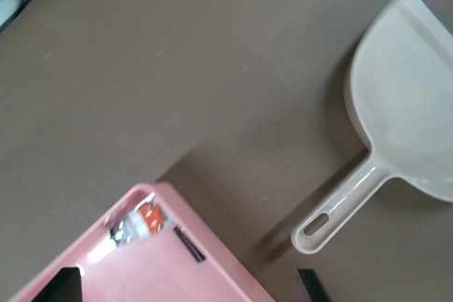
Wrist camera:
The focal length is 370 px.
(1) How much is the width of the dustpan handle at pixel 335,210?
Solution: About 3.3 cm, judging by the image.
